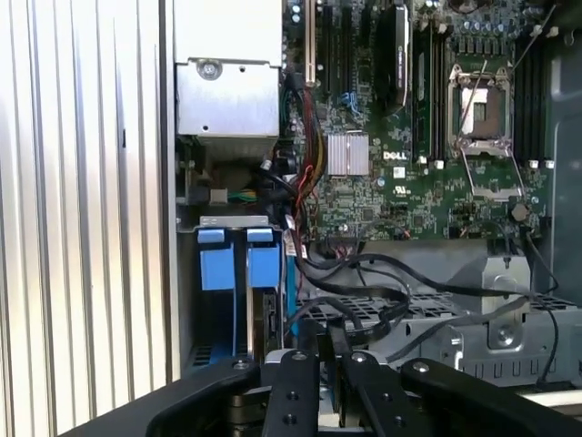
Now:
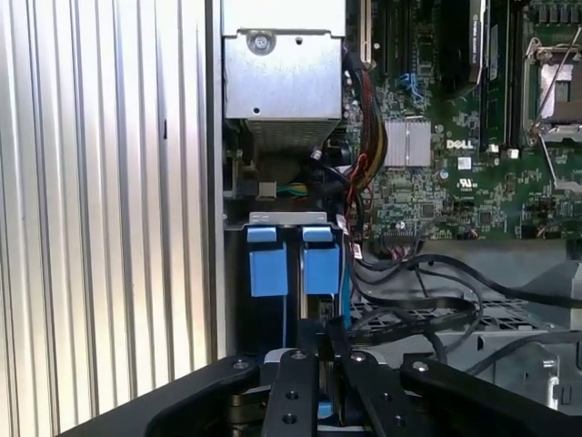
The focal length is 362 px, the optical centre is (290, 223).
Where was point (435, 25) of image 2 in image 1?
[372, 50]
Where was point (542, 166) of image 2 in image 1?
[464, 175]
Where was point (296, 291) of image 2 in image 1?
[244, 286]
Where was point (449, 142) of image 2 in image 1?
[386, 153]
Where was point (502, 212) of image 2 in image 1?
[432, 215]
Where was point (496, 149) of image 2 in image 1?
[424, 161]
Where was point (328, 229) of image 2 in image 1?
[270, 231]
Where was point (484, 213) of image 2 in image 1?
[416, 216]
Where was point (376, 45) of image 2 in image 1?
[320, 67]
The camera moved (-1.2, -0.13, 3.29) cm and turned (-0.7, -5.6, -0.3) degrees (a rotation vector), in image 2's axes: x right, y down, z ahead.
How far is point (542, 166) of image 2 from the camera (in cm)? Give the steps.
Same point in image 1: (464, 175)
Lens distortion: small
With the camera's turn undone = (464, 175) rotated by (0.7, 5.6, 0.3) degrees = (510, 169)
Parallax in x = 510 - 542 = -32 px
Pixels from centre = 510 - 290 = 220 px
Depth = (focal length × move right - pixels from centre × move ahead) / parallax = (362 × (-1.2) - 220 × 3.29) / (-32) = (-434.4 - 723.8) / (-32) = -1158.2 / (-32) = 36.2 cm
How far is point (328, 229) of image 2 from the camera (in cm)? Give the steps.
Same point in image 1: (270, 231)
Lens distortion: small
With the camera's turn undone = (270, 231) rotated by (0.7, 5.6, 0.3) degrees = (305, 227)
Parallax in x = 305 - 328 = -23 px
Pixels from centre = 305 - 290 = 15 px
Depth = (focal length × move right - pixels from centre × move ahead) / parallax = (362 × (-1.2) - 15 × 3.29) / (-23) = (-434.4 - 49.35) / (-23) = -483.75 / (-23) = 21.0 cm
